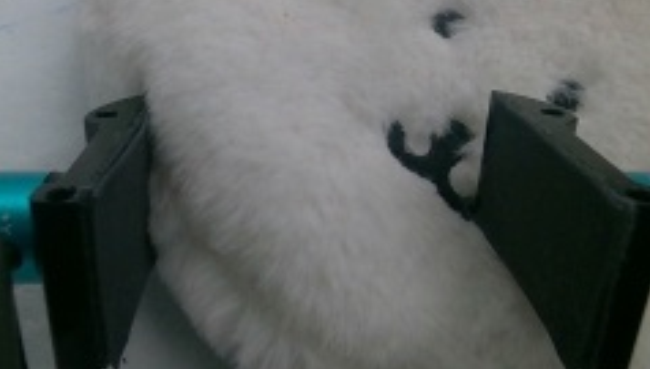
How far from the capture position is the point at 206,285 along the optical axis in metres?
0.084

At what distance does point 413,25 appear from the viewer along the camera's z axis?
0.416 feet

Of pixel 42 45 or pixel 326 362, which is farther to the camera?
pixel 42 45

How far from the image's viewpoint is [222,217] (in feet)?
0.272

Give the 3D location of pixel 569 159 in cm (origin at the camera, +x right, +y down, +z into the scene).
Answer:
(3.2, -0.3, 8.1)

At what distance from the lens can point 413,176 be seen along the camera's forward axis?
0.343 ft

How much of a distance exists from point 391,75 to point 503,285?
0.145 ft

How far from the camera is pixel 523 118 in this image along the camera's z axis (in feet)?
0.303

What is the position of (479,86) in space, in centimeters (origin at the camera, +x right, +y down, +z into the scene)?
(3.1, -2.0, 12.3)

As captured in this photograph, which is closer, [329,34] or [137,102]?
[137,102]

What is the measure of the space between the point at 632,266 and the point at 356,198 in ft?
0.124

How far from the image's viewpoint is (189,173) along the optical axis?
8.5cm

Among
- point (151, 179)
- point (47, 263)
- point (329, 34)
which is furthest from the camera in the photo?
point (329, 34)

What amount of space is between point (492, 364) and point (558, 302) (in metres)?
0.014

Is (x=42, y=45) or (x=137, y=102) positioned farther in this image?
(x=42, y=45)

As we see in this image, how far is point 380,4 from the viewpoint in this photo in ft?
0.415

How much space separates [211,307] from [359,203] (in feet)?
0.090

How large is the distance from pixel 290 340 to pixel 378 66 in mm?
58

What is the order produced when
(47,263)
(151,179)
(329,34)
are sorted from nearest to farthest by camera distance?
(47,263)
(151,179)
(329,34)

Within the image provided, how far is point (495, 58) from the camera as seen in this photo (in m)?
0.129

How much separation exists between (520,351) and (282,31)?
0.217ft

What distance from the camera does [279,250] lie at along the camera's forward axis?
3.25 inches

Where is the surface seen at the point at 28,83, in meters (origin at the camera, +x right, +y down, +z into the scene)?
(-0.059, -0.020, 0.113)
